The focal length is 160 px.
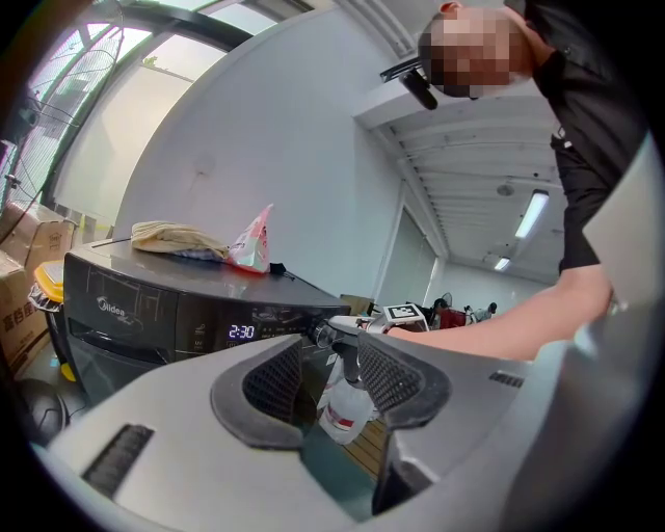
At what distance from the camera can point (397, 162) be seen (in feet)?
5.431

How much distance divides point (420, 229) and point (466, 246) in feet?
6.440

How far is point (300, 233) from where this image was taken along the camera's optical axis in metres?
1.101

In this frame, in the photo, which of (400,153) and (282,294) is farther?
(400,153)

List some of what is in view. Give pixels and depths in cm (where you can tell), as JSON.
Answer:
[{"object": "beige cloth", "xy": [177, 239]}, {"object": "plastic bottle", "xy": [343, 410]}, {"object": "red-and-white pouch", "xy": [251, 241], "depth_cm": 43.8}, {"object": "lit display", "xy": [241, 333], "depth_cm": 21.8}]

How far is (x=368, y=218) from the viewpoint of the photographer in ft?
5.136

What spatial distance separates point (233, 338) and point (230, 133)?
105.8 cm

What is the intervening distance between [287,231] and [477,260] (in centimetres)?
521.6

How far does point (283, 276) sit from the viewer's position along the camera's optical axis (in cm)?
54.2

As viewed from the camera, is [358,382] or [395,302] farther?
[395,302]

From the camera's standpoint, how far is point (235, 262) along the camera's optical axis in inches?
15.96

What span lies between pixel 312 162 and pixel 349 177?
399 millimetres

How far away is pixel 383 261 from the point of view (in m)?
1.906

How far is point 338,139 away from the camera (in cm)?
113.1

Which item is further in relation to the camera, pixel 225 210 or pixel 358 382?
pixel 225 210

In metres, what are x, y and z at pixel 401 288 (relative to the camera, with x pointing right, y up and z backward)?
(1.322, -0.498, -2.773)

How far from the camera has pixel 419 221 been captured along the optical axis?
273.4 cm

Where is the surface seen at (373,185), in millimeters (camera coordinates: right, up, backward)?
(447, 810, -1528)
